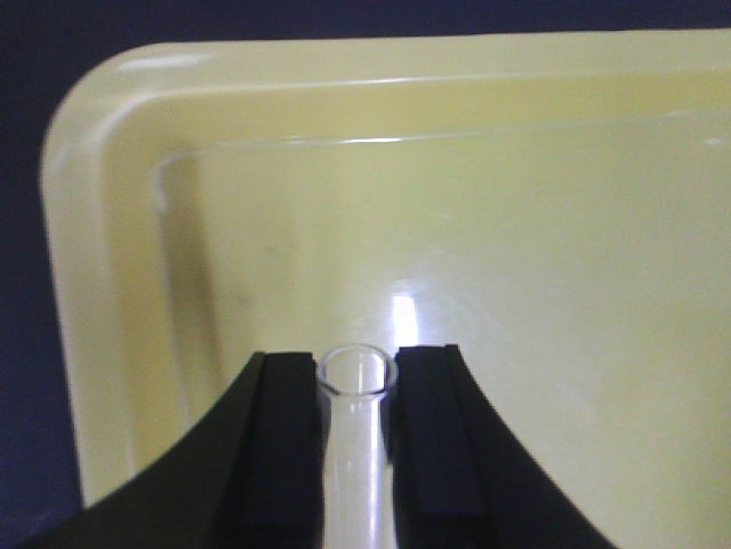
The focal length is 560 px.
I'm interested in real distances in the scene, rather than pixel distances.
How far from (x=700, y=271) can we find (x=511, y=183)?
0.090 metres

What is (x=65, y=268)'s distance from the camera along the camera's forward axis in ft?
0.489

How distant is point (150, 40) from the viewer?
183mm

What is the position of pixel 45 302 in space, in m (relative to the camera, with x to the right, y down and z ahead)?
(-0.096, 0.017, 0.175)

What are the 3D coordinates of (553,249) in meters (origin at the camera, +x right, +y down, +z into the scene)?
(0.075, 0.001, 0.214)

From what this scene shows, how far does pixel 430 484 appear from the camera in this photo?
0.073 metres

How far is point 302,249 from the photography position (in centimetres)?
19.3

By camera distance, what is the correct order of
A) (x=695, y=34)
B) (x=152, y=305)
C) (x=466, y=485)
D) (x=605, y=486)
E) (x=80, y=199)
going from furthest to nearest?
(x=605, y=486) > (x=695, y=34) > (x=152, y=305) > (x=80, y=199) > (x=466, y=485)

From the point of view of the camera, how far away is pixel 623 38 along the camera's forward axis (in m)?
0.188

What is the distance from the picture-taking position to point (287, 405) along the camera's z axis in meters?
0.092

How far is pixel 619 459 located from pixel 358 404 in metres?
0.163

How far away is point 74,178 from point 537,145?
0.503ft

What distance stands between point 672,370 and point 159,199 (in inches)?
7.99

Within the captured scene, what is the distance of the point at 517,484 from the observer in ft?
0.240

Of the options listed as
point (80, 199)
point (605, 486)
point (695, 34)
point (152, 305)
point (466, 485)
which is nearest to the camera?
point (466, 485)

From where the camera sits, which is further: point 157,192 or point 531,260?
point 531,260

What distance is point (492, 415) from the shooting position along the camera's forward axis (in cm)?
8.8

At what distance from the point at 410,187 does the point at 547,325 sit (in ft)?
0.246

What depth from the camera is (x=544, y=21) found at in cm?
21.3

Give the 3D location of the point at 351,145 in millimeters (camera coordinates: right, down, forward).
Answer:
(-1, -35, 192)

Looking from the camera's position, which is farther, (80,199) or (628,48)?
(628,48)

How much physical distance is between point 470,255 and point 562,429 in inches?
2.99

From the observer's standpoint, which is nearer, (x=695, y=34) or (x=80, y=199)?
(x=80, y=199)
